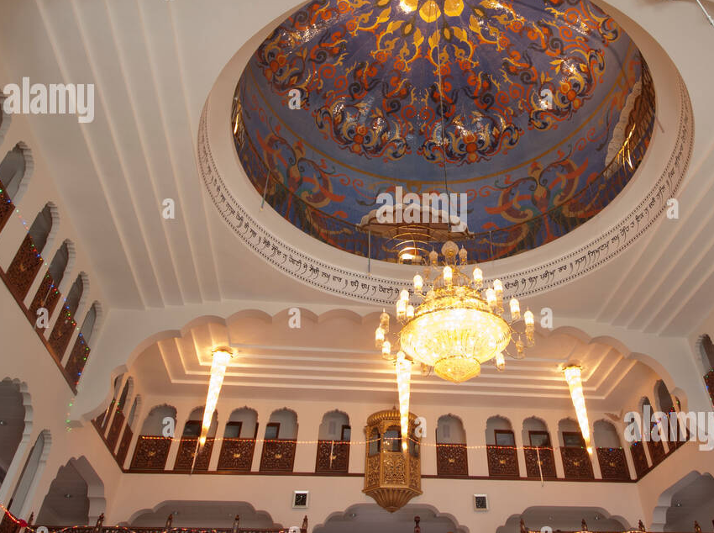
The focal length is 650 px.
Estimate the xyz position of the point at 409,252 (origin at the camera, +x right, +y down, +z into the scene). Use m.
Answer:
(0.76, -0.20, 9.16)

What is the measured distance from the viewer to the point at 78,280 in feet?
26.2

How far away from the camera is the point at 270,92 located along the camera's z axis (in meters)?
8.72

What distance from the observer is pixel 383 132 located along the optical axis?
382 inches

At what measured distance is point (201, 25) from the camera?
551cm

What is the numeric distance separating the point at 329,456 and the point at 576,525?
466 cm

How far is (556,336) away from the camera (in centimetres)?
985

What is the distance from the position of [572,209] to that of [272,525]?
22.7 feet

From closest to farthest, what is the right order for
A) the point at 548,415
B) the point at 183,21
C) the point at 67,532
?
the point at 183,21, the point at 67,532, the point at 548,415

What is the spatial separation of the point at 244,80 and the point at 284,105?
853 mm

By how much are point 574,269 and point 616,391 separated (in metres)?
3.46

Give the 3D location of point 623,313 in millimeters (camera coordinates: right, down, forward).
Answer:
(3695, 660, 8645)

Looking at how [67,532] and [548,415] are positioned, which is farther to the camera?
[548,415]

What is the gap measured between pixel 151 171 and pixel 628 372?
773 cm

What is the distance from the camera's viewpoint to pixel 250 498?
1014 centimetres

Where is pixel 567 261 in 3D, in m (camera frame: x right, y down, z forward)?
(2.82, -0.07, 8.42)

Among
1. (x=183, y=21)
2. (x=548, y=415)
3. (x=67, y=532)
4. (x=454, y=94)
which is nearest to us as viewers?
(x=183, y=21)

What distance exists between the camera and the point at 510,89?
9107 millimetres

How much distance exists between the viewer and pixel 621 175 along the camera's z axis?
7.96m

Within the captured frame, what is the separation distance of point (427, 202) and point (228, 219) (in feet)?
11.2

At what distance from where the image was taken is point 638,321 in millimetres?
8717

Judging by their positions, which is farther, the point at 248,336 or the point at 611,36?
the point at 248,336
